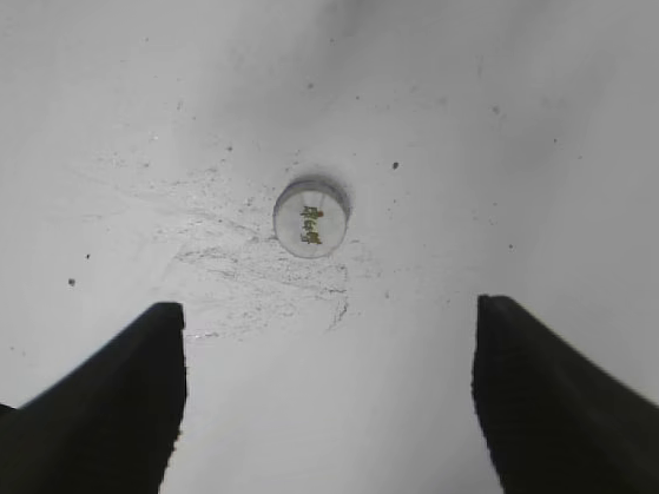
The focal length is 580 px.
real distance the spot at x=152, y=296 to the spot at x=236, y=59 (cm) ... 10.1
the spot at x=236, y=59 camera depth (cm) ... 20.9
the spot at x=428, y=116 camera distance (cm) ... 21.7
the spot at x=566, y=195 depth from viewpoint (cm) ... 22.9
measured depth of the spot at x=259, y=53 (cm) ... 20.8
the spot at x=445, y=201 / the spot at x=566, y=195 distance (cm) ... 4.8
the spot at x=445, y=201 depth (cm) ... 22.8
